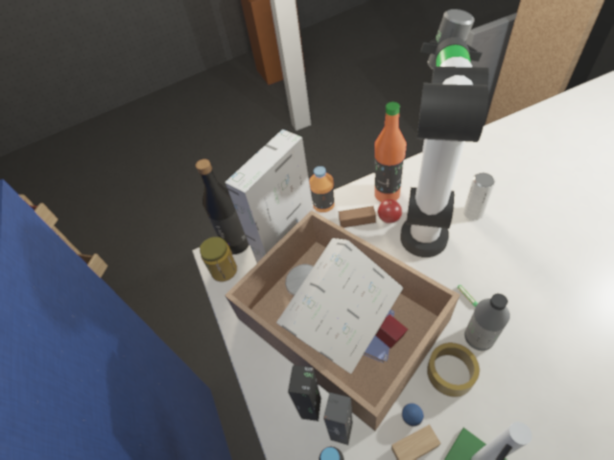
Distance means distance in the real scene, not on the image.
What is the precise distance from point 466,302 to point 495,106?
5.347 feet

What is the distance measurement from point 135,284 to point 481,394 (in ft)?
6.29

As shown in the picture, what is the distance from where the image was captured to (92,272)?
3.397ft

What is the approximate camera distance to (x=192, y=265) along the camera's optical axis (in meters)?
2.27

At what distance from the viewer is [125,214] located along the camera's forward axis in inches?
101.45

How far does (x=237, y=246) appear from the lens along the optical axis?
1.08 metres

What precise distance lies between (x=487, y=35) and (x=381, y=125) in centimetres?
98.9

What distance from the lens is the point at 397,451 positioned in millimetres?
747

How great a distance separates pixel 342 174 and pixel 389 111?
1.63m

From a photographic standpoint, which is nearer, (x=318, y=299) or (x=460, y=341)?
(x=318, y=299)

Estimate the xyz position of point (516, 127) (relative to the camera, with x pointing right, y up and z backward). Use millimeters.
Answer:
(665, 324, -1292)

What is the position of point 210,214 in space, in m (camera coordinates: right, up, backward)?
(-0.232, 0.038, -0.979)

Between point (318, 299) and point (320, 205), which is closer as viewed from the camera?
point (318, 299)

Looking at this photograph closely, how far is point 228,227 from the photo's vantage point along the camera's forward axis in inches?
40.09

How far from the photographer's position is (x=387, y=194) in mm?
1129

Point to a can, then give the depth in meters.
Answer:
(479,195), 1.014 meters

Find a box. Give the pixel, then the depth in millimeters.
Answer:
[339, 418], 661 millimeters

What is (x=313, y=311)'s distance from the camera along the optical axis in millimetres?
742

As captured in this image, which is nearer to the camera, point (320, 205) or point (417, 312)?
point (417, 312)

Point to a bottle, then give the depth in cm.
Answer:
[321, 191], 109.4 cm
